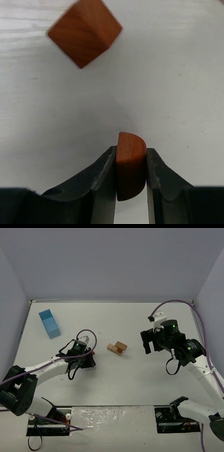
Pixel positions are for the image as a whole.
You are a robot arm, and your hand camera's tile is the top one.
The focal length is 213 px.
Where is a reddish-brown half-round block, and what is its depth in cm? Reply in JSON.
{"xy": [131, 160], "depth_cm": 12.4}
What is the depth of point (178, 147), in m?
0.192
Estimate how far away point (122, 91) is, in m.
0.156
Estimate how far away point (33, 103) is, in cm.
13.6
